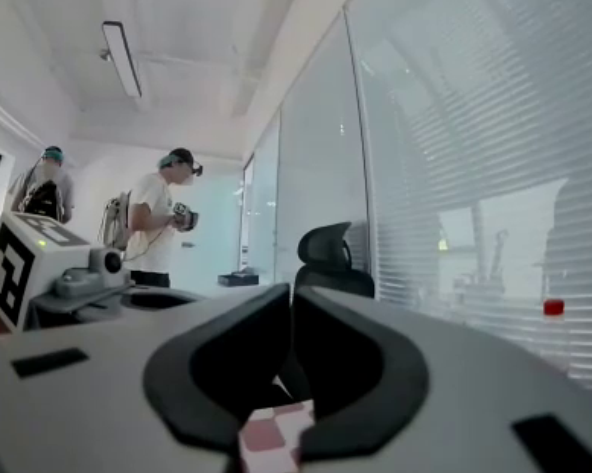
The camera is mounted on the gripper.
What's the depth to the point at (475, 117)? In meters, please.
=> roughly 0.425 m
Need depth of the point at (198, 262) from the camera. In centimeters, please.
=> roughly 328.6 cm
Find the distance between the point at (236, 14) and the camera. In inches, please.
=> roughly 63.7 in
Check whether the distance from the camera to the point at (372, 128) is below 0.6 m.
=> no
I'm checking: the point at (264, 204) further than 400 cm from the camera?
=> no
